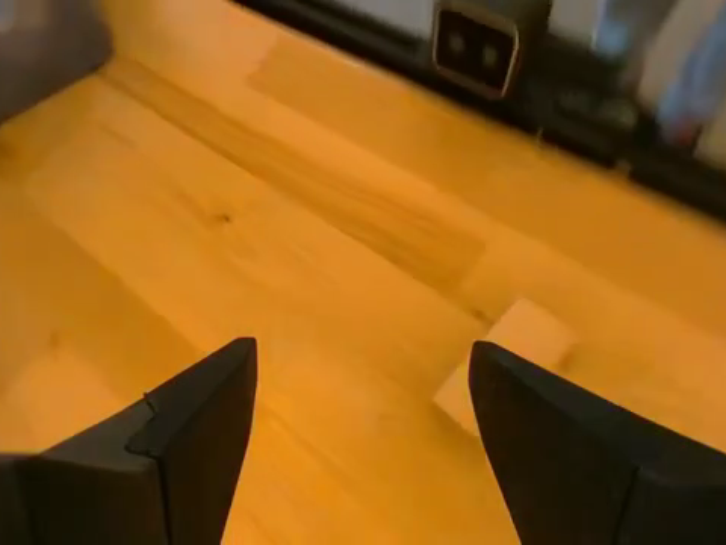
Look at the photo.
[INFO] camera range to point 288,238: 286 millimetres
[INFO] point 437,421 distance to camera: 238 millimetres
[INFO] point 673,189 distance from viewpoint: 259 millimetres
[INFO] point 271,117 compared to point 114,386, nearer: point 114,386
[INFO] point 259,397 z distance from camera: 255 millimetres
